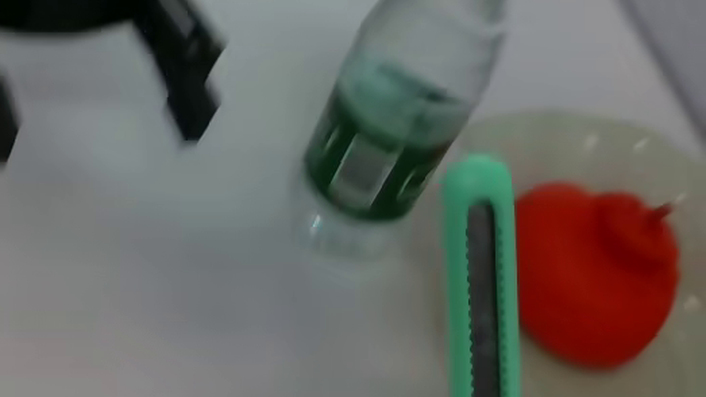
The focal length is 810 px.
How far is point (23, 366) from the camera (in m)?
0.32
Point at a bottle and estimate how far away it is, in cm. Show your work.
Location: (419, 64)
Edge pixels: (356, 39), (479, 98)
Apparent size = sqrt((479 - 356)^2 + (98 - 39)^2) = 136 px
Actual size ≈ 5.9 cm
Distance = focal length * actual size / apparent size = 810 * 5.9 / 136 = 35.1 cm
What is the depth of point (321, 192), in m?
0.39
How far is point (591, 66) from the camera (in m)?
0.61
